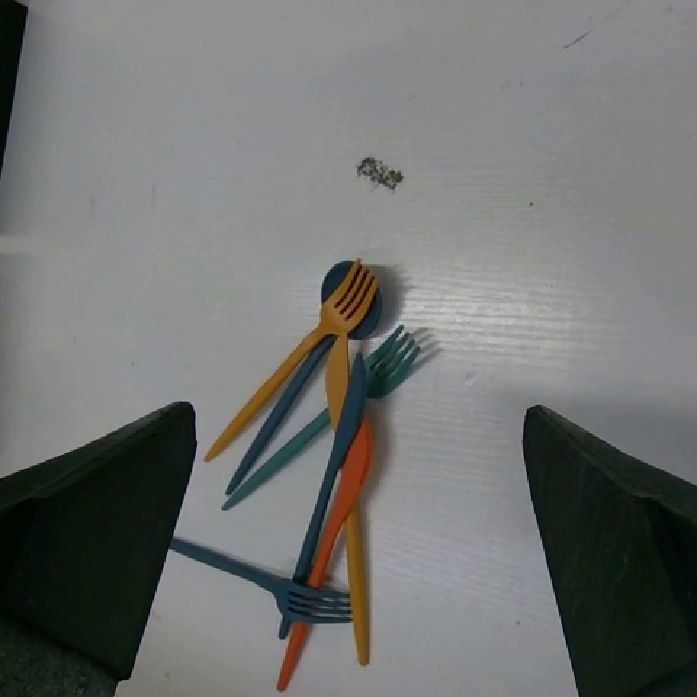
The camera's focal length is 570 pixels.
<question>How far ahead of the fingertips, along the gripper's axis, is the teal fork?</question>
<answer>Around 10.9 centimetres.</answer>
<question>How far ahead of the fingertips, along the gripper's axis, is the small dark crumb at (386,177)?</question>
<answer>Around 18.9 centimetres.</answer>
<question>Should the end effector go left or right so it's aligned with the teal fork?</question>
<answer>Right.</answer>
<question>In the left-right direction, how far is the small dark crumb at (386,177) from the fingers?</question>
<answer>0.9 centimetres to the right.</answer>
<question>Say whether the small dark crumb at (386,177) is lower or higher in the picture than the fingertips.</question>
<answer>Higher.</answer>
